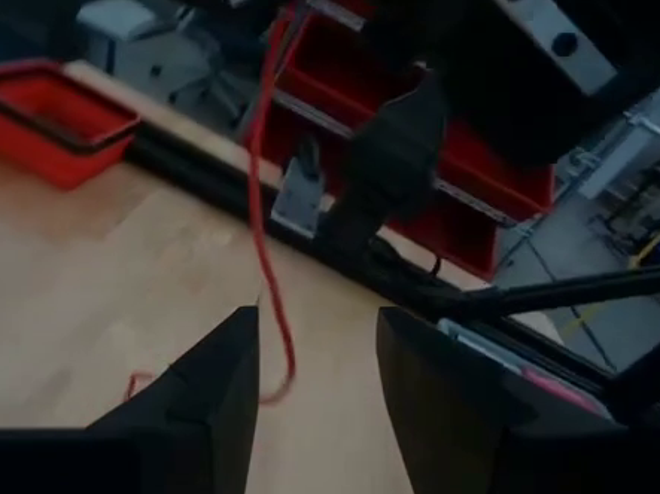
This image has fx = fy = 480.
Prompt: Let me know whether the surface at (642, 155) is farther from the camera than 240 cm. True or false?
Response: true

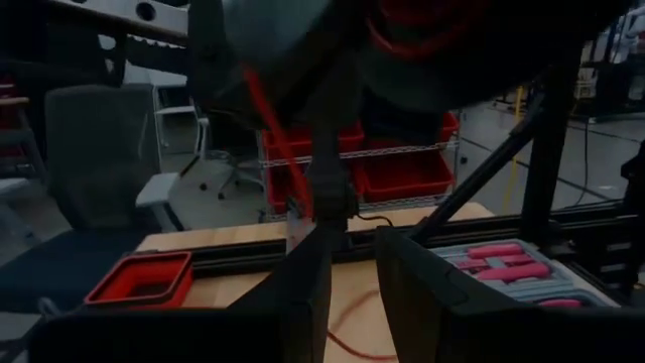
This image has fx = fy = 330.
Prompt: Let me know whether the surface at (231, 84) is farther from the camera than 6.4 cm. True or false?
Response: true

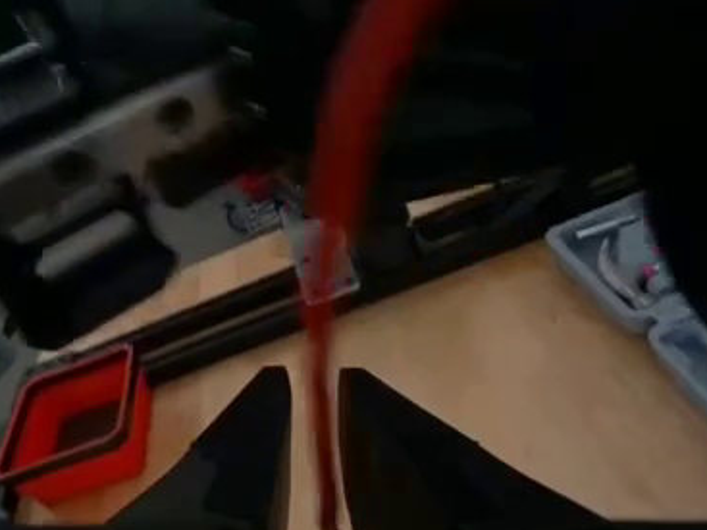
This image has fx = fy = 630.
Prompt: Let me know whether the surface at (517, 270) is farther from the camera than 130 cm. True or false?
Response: false

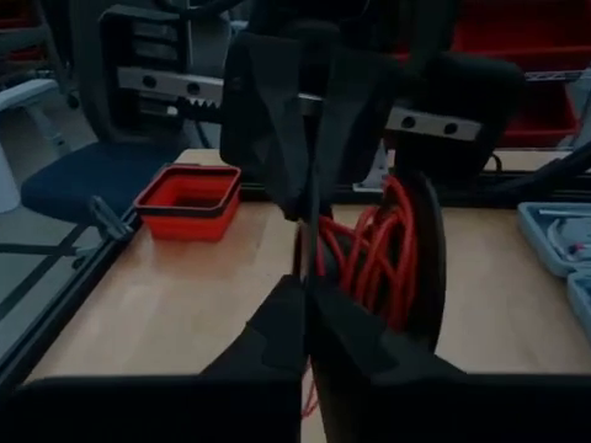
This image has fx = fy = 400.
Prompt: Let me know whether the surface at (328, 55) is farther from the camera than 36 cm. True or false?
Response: false

